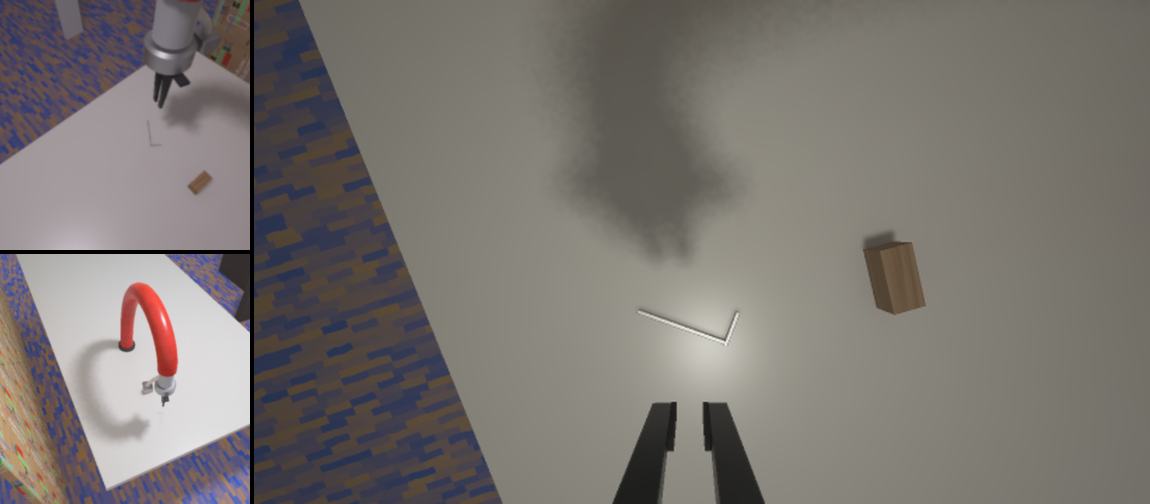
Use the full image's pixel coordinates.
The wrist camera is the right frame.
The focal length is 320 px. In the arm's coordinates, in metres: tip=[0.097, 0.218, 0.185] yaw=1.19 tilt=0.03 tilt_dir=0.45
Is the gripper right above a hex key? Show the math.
Hex key: pixel (693, 329)
Spot straight below the gripper: (687, 320)
Gap right in the picture ≈ 0.004 m
Gap up in the picture ≈ -0.006 m
Picture right, in the arm's axes = (cos(yaw), sin(yaw)) = (cos(1.19), sin(1.19)) = (0.372, 0.928)
Picture up, in the arm's axes = (-sin(yaw), cos(yaw)) = (-0.928, 0.372)
Move = gap right × picture right + gap up × picture up = 0.004 × (0.372, 0.928) + (-0.006) × (-0.928, 0.372) = (0.007, 0.001) m
Target = tip + move = (0.097, 0.218) + (0.007, 0.001) = (0.104, 0.219) m
Length of the move = √(0.007² + 0.001²) = 0.007 m
Lined up (within 0.02 m)? 0.007 < 0.02, so yes
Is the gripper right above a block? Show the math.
Block: pixel (894, 277)
Spot straight below the gripper: (687, 320)
Gap right in the picture ≈ 0.144 m
Gap up in the picture ≈ 0.036 m
Picture right, in the arm's axes = (cos(yaw), sin(yaw)) = (cos(1.19), sin(1.19)) = (0.372, 0.928)
Picture up, in the arm's axes = (-sin(yaw), cos(yaw)) = (-0.928, 0.372)
Move = gap right × picture right + gap up × picture up = 0.144 × (0.372, 0.928) + 0.036 × (-0.928, 0.372) = (0.020, 0.147) m
Target = tip + move = (0.097, 0.218) + (0.020, 0.147) = (0.117, 0.365) m
Length of the move = √(0.020² + 0.147²) = 0.148 m
Lined up (within 0.02 m)? 0.148 ≥ 0.02, so no
